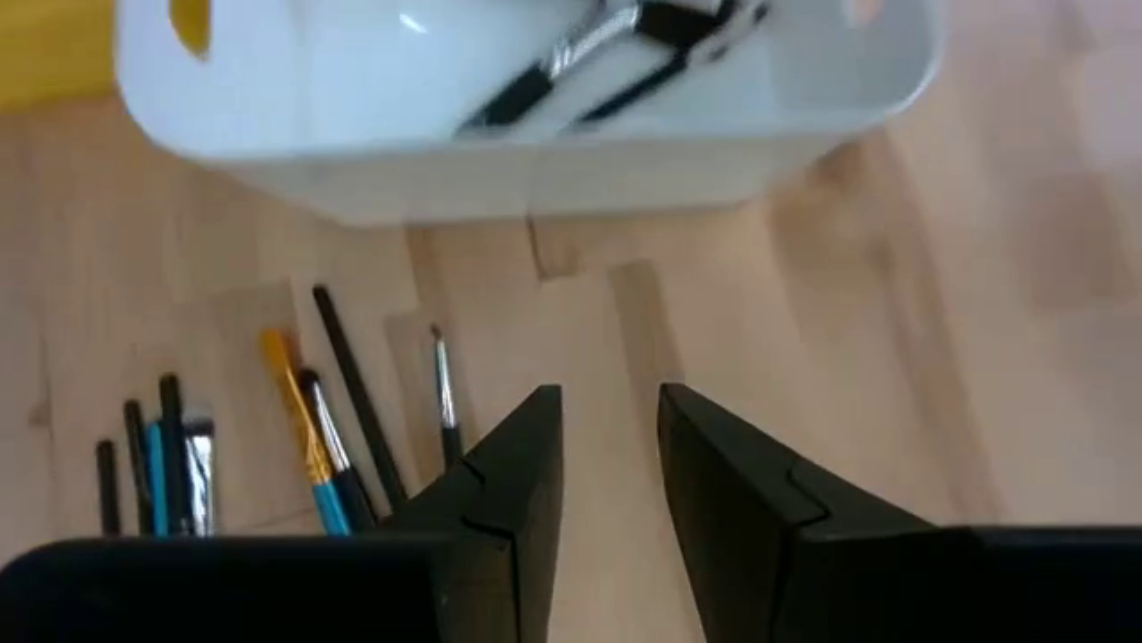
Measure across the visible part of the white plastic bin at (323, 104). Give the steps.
Physical span ~ 17.1 cm
Edge pixels: (131, 112), (896, 112)
Span in the image = 896 - 131 = 765 px
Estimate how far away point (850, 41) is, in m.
0.167
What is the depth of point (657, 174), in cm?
16.6
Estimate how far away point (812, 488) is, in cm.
6.7
